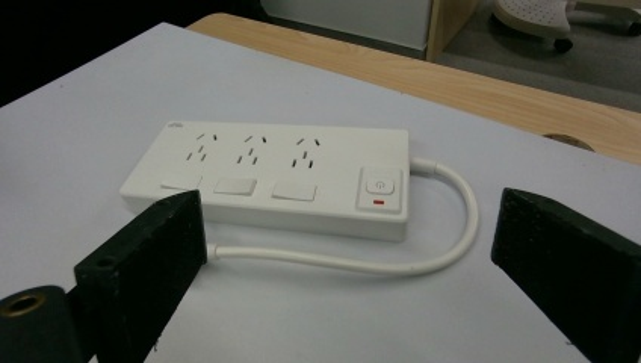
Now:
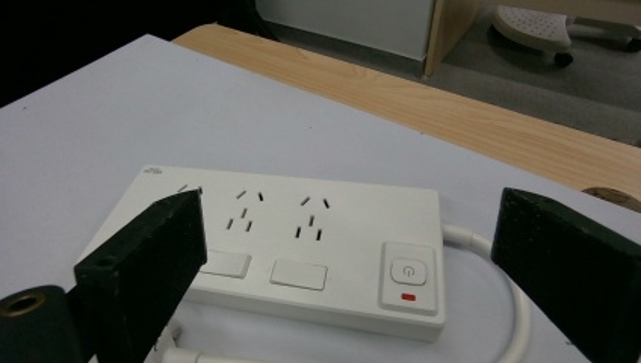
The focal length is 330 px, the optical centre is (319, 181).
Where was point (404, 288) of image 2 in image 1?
[376, 196]
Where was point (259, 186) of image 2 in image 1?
[263, 132]
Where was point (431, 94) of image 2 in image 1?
[415, 65]
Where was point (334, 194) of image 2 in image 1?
[324, 135]
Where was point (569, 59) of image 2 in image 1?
[568, 45]
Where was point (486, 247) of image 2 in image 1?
[448, 174]
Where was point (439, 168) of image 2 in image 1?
[415, 120]
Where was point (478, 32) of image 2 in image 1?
[479, 21]
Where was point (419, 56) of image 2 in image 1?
[420, 46]
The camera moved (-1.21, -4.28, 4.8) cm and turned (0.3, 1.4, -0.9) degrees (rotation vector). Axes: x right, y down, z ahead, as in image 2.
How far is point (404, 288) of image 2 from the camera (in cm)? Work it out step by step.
Same point in image 1: (376, 196)
Lens distortion: small
Corrected for the turn = (376, 196) rotated by (-0.3, -1.4, 0.9) degrees = (367, 198)
Disparity in y = 198 − 288 = -90 px
Pixels from centre = 198 − 181 = 17 px
Depth = (focal length × move down − pixels from centre × move ahead) / disparity = (330 × (-4.28) − 17 × 4.8) / (-90) = (-1412.4 − 81.6) / (-90) = -1494 / (-90) = 16.6 cm
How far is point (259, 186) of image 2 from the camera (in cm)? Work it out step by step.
Same point in image 1: (263, 132)
Lens distortion: small
Corrected for the turn = (263, 132) rotated by (-0.3, -1.4, 0.9) degrees = (255, 133)
Disparity in y = 133 − 186 = -53 px
Pixels from centre = 133 − 181 = -48 px
Depth = (focal length × move down − pixels from centre × move ahead) / disparity = (330 × (-4.28) − (-48) × 4.8) / (-53) = (-1412.4 − (-230.4)) / (-53) = -1182 / (-53) = 22.3 cm
